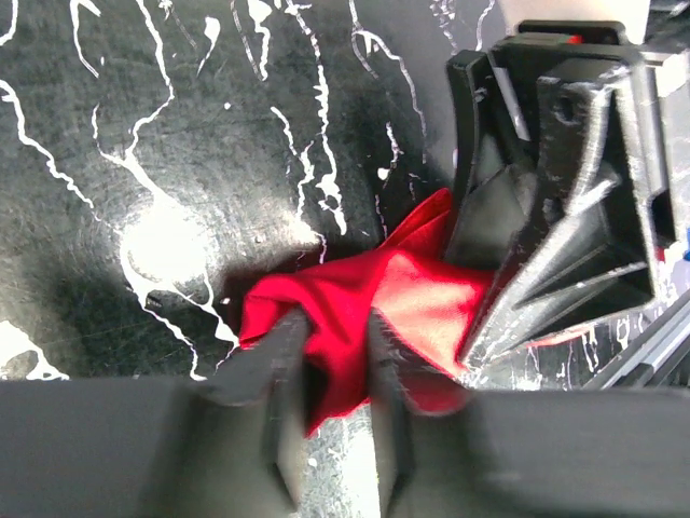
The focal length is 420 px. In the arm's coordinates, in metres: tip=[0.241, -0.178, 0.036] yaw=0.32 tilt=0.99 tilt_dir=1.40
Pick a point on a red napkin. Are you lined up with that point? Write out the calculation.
Red napkin: at (427, 299)
Where the gripper would land, going straight down: (298, 307)
Gap right in the image ≈ 0.035 m
Gap up in the image ≈ 0.004 m
Image right, in the arm's axes = (cos(yaw), sin(yaw)) = (cos(0.32), sin(0.32)) = (0.949, 0.315)
Image up, in the arm's axes = (-sin(yaw), cos(yaw)) = (-0.315, 0.949)
Move = gap right × image right + gap up × image up = 0.035 × (0.949, 0.315) + 0.004 × (-0.315, 0.949) = (0.032, 0.015) m
New position = tip + move = (0.241, -0.178) + (0.032, 0.015) = (0.273, -0.163) m
Length of the move = √(0.032² + 0.015²) = 0.035 m
Lined up (within 0.02 m)? 0.035 ≥ 0.02, so no
